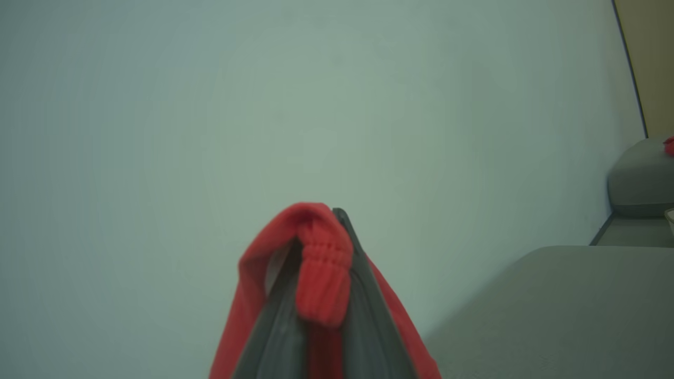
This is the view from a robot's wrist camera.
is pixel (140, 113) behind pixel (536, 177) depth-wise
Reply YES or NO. NO
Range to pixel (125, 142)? 33.4 cm
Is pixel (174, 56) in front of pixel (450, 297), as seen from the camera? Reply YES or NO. YES
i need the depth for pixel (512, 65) 80.6 cm
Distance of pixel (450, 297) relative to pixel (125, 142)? 65.0 cm
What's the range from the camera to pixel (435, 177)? 56.6 cm
